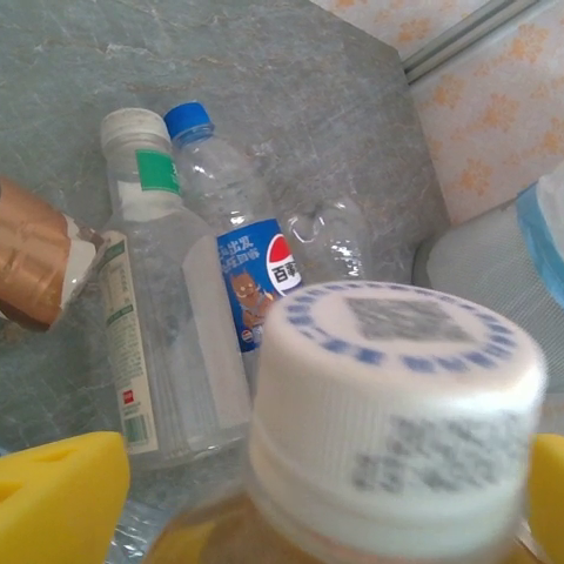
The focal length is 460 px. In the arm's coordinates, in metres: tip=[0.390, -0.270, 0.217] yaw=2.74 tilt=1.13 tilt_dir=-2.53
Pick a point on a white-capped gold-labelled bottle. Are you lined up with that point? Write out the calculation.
White-capped gold-labelled bottle: at (397, 398)
Going straight down, the gripper lands at: (13, 475)
Error right in the picture ≈ -0.022 m (measured parallel to the ground, though from here the point appears right of the landing spot)
Error up in the picture ≈ 0.004 m
Picture right, in the arm's axes = (cos(yaw), sin(yaw)) = (cos(2.74), sin(2.74)) = (-0.920, 0.391)
Picture up, in the arm's axes = (-sin(yaw), cos(yaw)) = (-0.391, -0.920)
Move = error right × picture right + error up × picture up = -0.022 × (-0.920, 0.391) + 0.004 × (-0.391, -0.920) = (0.019, -0.012) m
Goal = tip + move = (0.390, -0.270) + (0.019, -0.012) = (0.409, -0.282) m
Distance to move = √(0.019² + (-0.012)²) = 0.022 m
Lined up (within 0.02 m)? 0.022 ≥ 0.02, so no
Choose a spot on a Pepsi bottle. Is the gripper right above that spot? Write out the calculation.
Pepsi bottle: at (244, 253)
Going straight down, the gripper lands at: (13, 475)
Error right in the picture ≈ 0.088 m
Error up in the picture ≈ 0.134 m
Picture right, in the arm's axes = (cos(yaw), sin(yaw)) = (cos(2.74), sin(2.74)) = (-0.920, 0.391)
Picture up, in the arm's axes = (-sin(yaw), cos(yaw)) = (-0.391, -0.920)
Move = error right × picture right + error up × picture up = 0.088 × (-0.920, 0.391) + 0.134 × (-0.391, -0.920) = (-0.133, -0.089) m
Goal = tip + move = (0.390, -0.270) + (-0.133, -0.089) = (0.257, -0.359) m
Distance to move = √((-0.133)² + (-0.089)²) = 0.160 m
Lined up (within 0.02 m)? 0.160 ≥ 0.02, so no
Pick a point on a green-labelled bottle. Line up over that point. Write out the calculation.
Green-labelled bottle: at (150, 295)
Going straight down, the gripper lands at: (13, 475)
Error right in the picture ≈ 0.027 m
Error up in the picture ≈ 0.085 m
Picture right, in the arm's axes = (cos(yaw), sin(yaw)) = (cos(2.74), sin(2.74)) = (-0.920, 0.391)
Picture up, in the arm's axes = (-sin(yaw), cos(yaw)) = (-0.391, -0.920)
Move = error right × picture right + error up × picture up = 0.027 × (-0.920, 0.391) + 0.085 × (-0.391, -0.920) = (-0.058, -0.068) m
Goal = tip + move = (0.390, -0.270) + (-0.058, -0.068) = (0.332, -0.338) m
Distance to move = √((-0.058)² + (-0.068)²) = 0.089 m
Lined up to begin with (within 0.02 m)? 0.089 ≥ 0.02, so no
